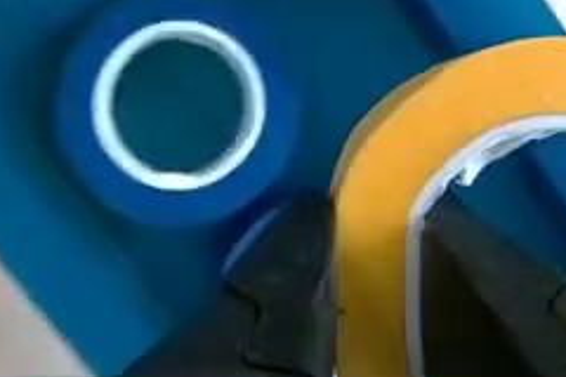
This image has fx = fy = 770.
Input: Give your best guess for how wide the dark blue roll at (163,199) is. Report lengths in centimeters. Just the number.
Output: 5.9
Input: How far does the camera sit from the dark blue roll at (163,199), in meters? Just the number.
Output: 0.195
